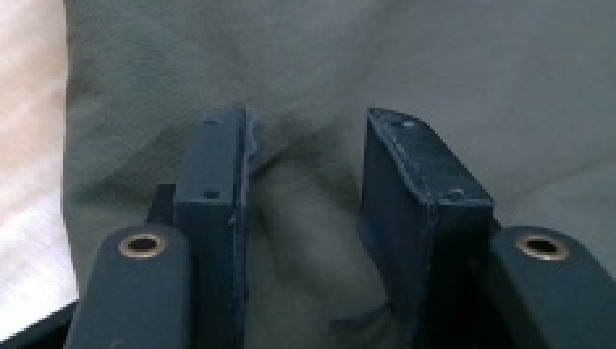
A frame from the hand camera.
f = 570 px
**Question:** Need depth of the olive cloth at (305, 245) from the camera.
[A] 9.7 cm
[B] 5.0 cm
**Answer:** A

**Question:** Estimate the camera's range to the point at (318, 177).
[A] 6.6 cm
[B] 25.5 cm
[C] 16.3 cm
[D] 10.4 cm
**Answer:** D

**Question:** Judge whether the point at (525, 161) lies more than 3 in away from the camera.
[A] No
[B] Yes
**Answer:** B

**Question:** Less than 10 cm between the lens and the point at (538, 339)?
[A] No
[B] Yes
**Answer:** B

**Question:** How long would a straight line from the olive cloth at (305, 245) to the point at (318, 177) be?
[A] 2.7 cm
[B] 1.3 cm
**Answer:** B

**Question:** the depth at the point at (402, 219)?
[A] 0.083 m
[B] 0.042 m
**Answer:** A

